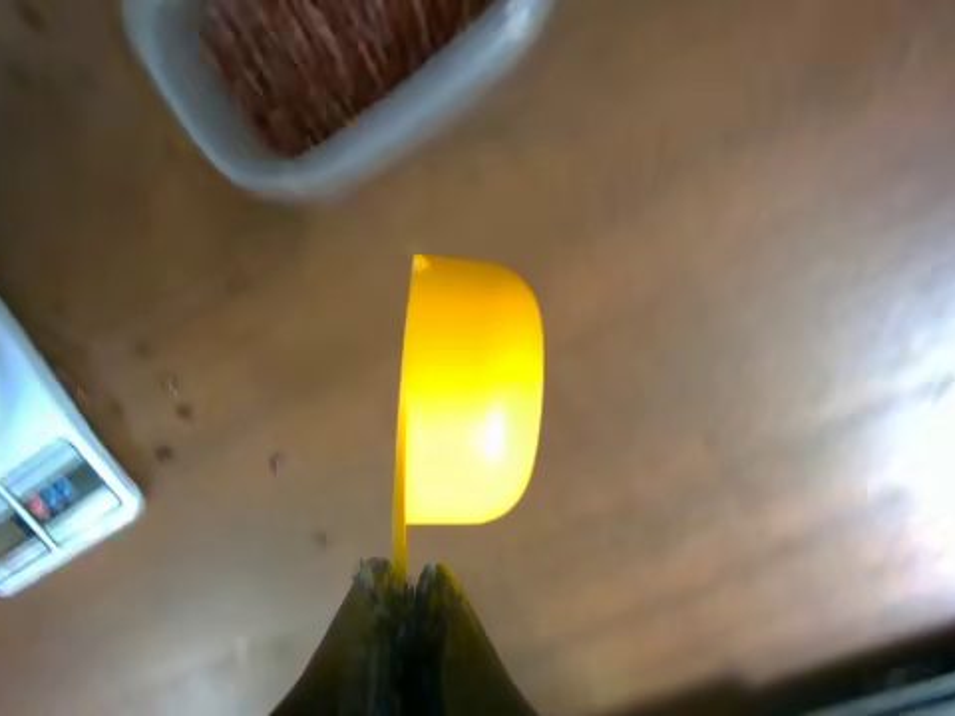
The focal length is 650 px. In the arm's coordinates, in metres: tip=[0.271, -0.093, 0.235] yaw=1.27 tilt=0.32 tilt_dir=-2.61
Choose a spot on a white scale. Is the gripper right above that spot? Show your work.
White scale: at (44, 498)
Spot straight below the gripper: (534, 326)
Offset right in the picture ≈ -0.301 m
Offset up in the picture ≈ -0.121 m
Picture right, in the arm's axes = (cos(yaw), sin(yaw)) = (cos(1.27), sin(1.27)) = (0.296, 0.955)
Picture up, in the arm's axes = (-sin(yaw), cos(yaw)) = (-0.955, 0.296)
Move = offset right × picture right + offset up × picture up = -0.301 × (0.296, 0.955) + (-0.121) × (-0.955, 0.296) = (0.026, -0.323) m
Target = tip + move = (0.271, -0.093) + (0.026, -0.323) = (0.297, -0.416) m
Distance to move = √(0.026² + (-0.323)²) = 0.324 m
Lined up (within 0.02 m)? 0.324 ≥ 0.02, so no
